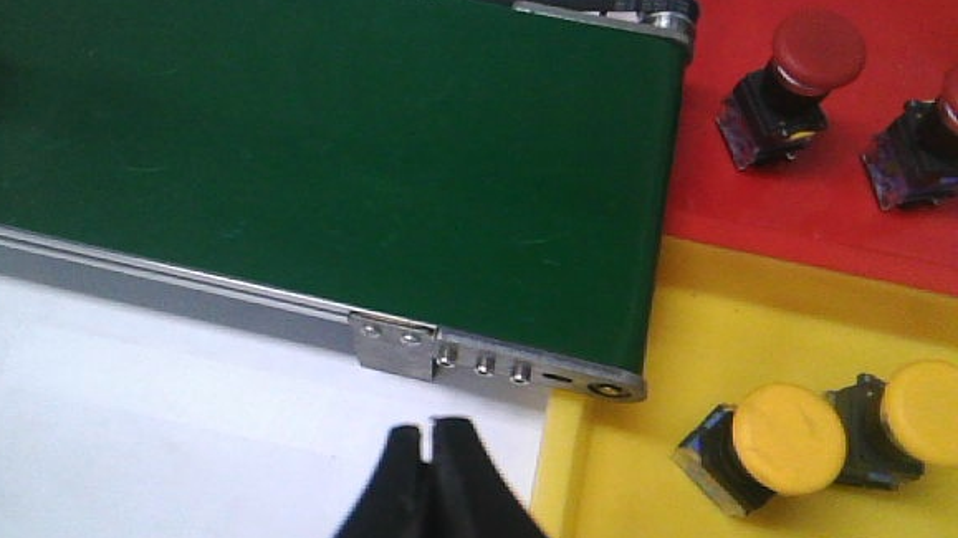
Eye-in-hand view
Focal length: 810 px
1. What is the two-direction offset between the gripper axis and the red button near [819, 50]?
158mm to the right / 35mm up.
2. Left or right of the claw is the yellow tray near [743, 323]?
Right.
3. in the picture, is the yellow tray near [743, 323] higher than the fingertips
Yes.
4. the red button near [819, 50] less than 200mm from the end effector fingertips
no
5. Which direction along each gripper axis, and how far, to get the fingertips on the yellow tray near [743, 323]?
141mm to the right / 85mm down / 243mm forward.
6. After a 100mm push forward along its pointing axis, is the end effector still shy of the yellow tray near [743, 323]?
yes
